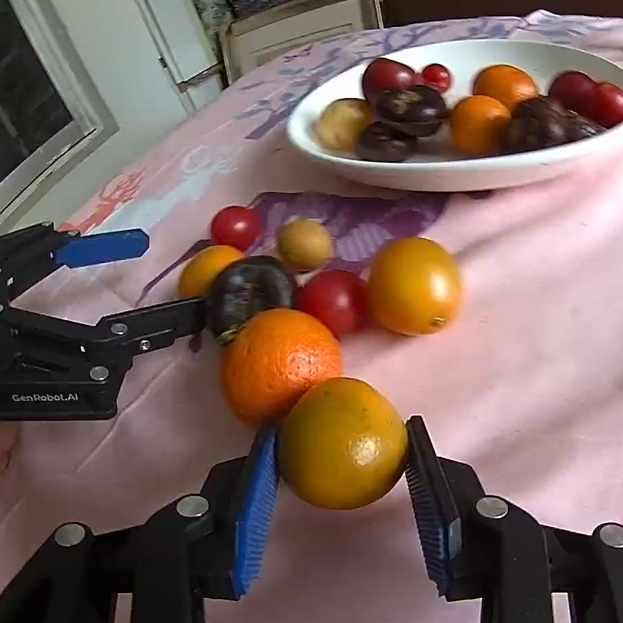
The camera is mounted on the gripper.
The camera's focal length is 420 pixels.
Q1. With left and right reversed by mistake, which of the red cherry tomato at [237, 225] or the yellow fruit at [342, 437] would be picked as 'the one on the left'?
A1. The yellow fruit

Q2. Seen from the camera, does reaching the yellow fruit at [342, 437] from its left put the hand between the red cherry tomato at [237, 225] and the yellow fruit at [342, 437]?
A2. Yes

